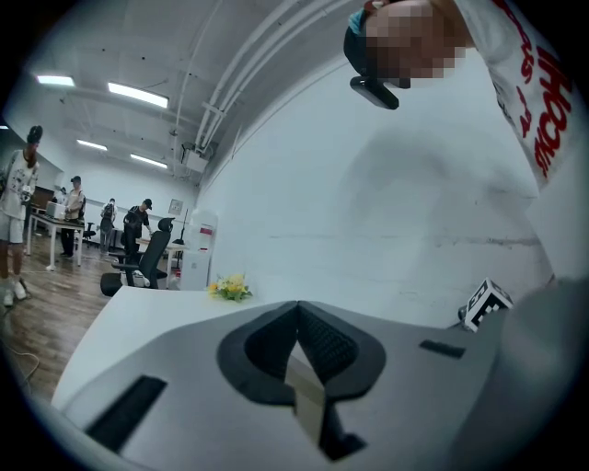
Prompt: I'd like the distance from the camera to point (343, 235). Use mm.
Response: 395mm

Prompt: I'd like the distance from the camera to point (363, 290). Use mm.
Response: 323mm

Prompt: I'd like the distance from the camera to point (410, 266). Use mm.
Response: 256mm

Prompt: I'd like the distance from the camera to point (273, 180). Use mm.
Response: 736mm

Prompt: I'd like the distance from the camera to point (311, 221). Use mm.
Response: 492mm

